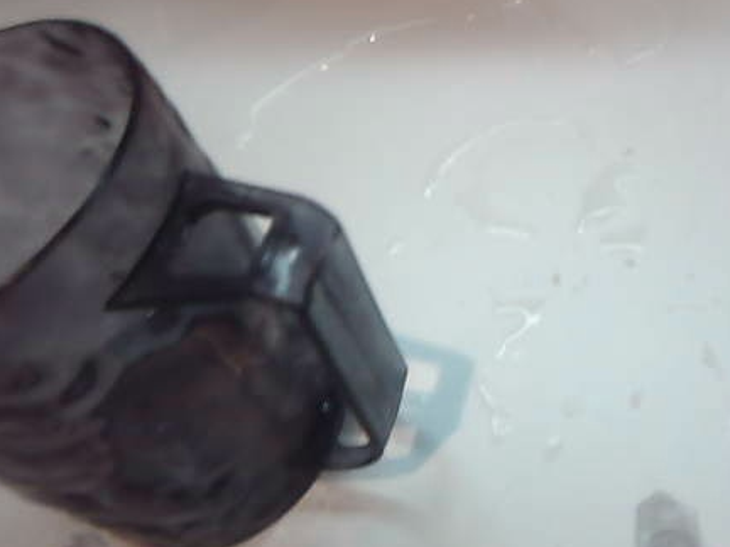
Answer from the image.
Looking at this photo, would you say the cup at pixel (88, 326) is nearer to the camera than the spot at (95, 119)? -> yes
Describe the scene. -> A dark, translucent cup with an angular handle is at the left, over a pale surface. Wet marks and droplets are scattered across the surface, and a bluish shadow of the handle falls on it.
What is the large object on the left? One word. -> Cup
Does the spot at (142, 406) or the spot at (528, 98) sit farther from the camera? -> spot at (528, 98)
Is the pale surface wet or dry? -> The pale surface is wet, with droplets and streaks of water on it.
